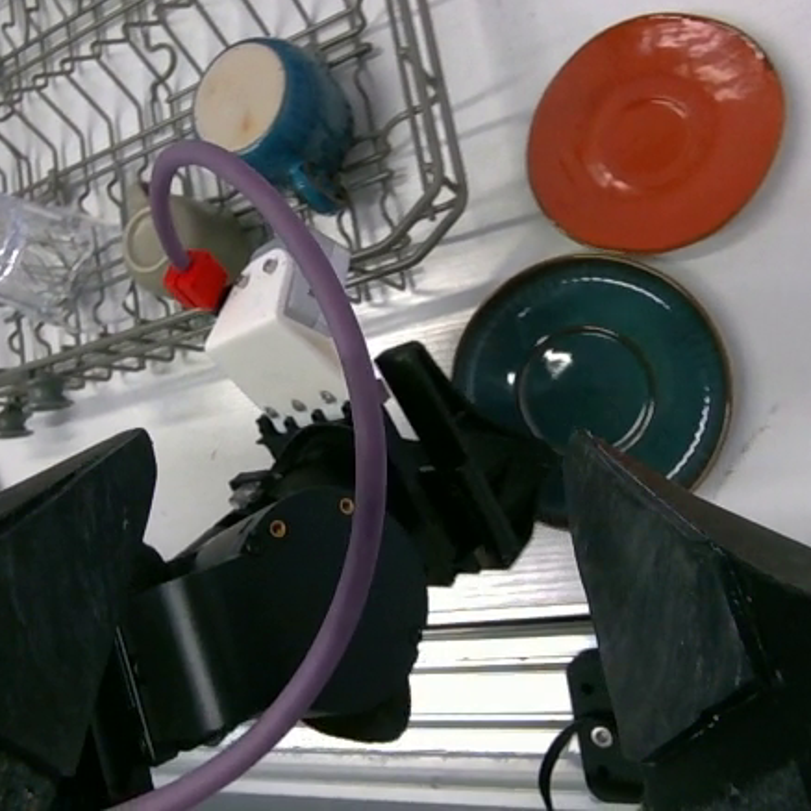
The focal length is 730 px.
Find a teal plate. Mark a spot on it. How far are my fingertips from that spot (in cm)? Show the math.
Where the fingertips would meet: at (355, 453), depth ≈ 14.9 cm
Teal plate: at (591, 343), depth ≈ 37.6 cm
Ahead = object depth - fingertip depth = 37.6 - 14.9 = 22.7 cm
Right of the fingertips ≈ 11.4 cm
Down from the fingertips ≈ -2.8 cm
Total distance = √(ahead² + right² + down²) = √(22.7² + 11.4² + (-2.8)²) = 25.6 cm
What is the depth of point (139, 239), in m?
0.432
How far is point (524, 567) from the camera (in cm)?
38.9
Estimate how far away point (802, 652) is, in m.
0.064
